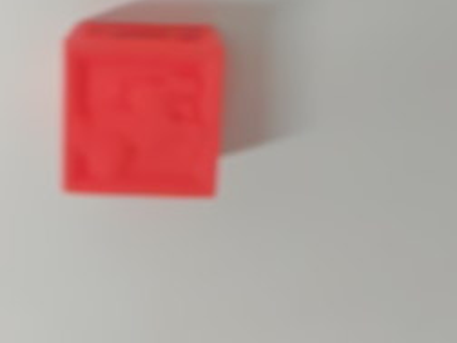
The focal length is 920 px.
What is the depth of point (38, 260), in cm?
37.7
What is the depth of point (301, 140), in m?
0.363
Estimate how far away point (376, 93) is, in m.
0.358
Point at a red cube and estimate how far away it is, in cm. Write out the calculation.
Location: (144, 82)
Edges: (66, 107), (220, 111)
Span in pixels = sqrt((220 - 66)^2 + (111 - 107)^2) = 154 px
Real span ≈ 5.2 cm
Depth = focal length * real span / span in pixels = 920 * 5.2 / 154 = 31.1 cm
